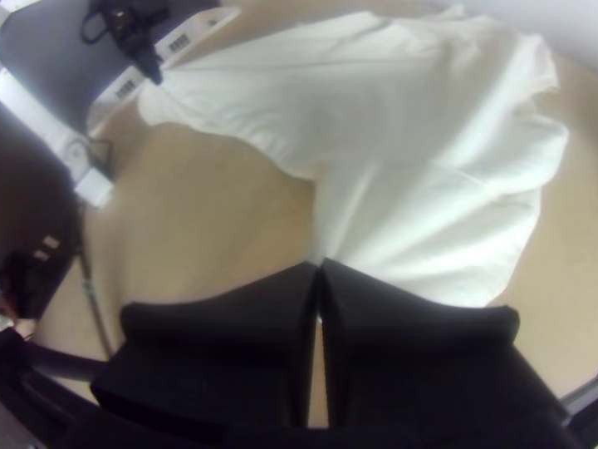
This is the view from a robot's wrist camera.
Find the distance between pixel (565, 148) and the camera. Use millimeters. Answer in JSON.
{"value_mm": 207}
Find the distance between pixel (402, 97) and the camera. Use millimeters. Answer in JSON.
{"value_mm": 293}
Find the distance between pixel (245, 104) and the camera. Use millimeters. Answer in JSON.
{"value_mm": 375}
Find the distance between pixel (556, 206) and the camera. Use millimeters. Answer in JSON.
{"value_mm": 194}
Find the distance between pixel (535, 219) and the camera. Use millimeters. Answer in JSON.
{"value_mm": 200}
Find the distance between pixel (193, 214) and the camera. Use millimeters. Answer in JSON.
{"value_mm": 341}
